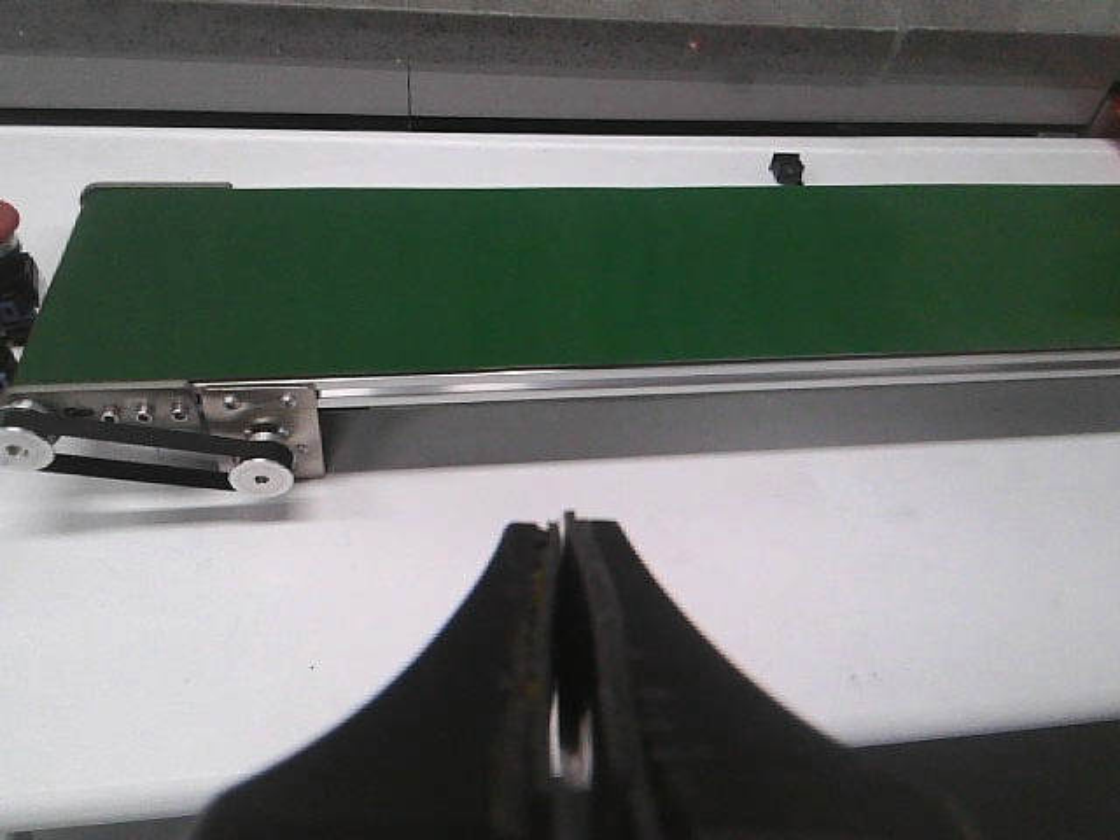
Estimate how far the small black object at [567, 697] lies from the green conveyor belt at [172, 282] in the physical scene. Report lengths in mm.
385 mm
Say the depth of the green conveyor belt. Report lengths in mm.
428 mm
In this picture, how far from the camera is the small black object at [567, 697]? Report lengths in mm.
107 mm
